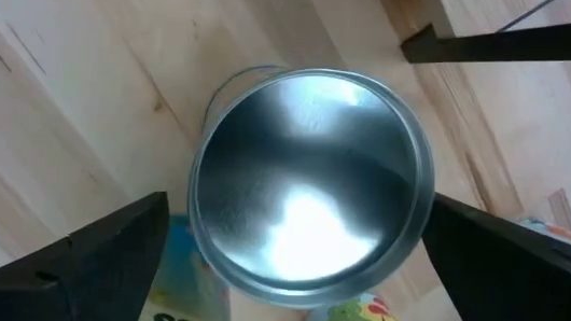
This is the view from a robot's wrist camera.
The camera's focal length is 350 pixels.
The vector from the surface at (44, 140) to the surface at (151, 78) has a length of 62 mm.
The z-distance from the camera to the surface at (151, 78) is 170 mm.
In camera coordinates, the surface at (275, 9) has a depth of 171 mm.
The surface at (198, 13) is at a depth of 166 mm.
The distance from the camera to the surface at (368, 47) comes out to 183 mm.
